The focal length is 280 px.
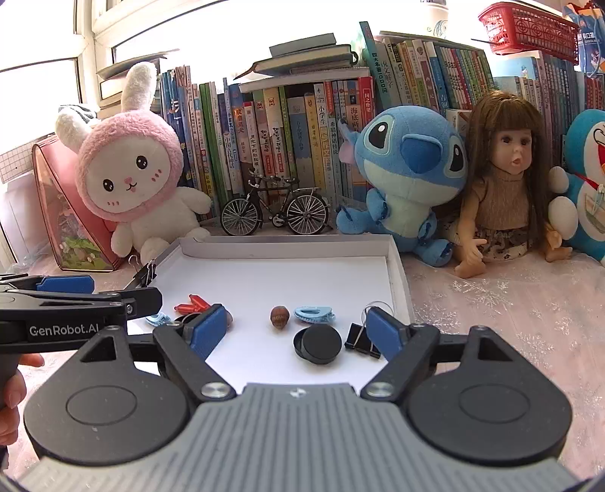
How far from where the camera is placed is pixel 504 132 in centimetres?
25.2

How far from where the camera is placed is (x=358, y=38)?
1.166 feet

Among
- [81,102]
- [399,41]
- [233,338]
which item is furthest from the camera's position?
[81,102]

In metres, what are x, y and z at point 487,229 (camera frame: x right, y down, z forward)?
(0.252, -0.015, 0.315)

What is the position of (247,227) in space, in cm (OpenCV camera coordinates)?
(-8.4, -2.2, 45.5)

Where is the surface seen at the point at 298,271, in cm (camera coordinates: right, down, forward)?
(0.0, 3.7, 34.0)

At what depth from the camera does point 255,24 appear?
0.524m

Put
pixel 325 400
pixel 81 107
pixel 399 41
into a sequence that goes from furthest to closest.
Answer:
pixel 81 107 > pixel 399 41 > pixel 325 400

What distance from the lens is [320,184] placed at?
0.477 metres

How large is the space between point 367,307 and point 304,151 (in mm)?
293

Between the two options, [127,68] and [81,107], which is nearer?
[127,68]

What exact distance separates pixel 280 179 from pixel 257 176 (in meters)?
0.038

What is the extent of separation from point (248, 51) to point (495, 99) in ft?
1.791

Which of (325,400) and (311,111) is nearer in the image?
(325,400)

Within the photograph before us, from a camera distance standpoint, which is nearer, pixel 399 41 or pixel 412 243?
pixel 412 243

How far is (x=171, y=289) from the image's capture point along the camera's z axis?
0.325 m

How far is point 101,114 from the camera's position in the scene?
1.406 ft

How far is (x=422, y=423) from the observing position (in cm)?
4.3

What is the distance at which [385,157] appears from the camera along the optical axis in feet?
0.985

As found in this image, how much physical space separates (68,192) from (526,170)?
664mm

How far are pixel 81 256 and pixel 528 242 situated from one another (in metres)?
0.714

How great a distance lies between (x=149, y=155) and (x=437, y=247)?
38.1cm

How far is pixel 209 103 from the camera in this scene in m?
0.415
